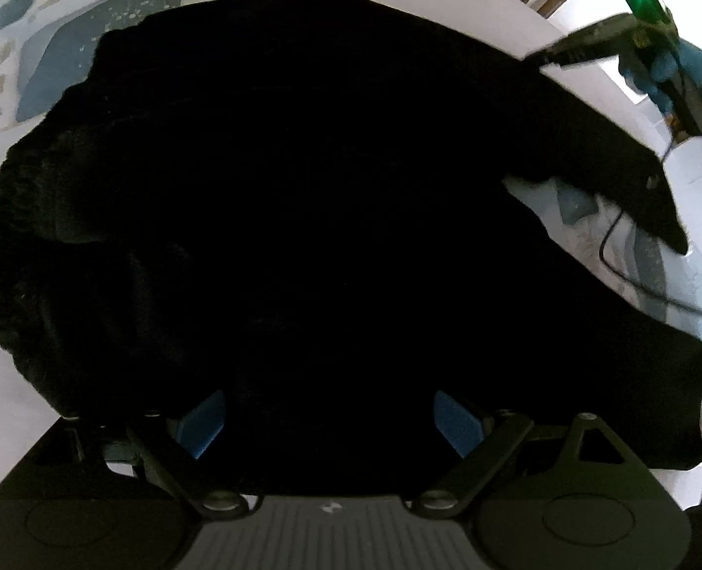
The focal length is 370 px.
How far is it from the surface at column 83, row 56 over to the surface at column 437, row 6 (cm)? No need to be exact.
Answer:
approximately 35 cm
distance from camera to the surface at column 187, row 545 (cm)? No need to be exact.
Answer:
approximately 4 cm
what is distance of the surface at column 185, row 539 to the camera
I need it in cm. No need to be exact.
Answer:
approximately 4 cm
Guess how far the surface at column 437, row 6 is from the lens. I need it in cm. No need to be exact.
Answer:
approximately 31 cm
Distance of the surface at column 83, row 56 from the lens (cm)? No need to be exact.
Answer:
approximately 17 cm
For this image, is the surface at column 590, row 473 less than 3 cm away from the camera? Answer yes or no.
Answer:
no
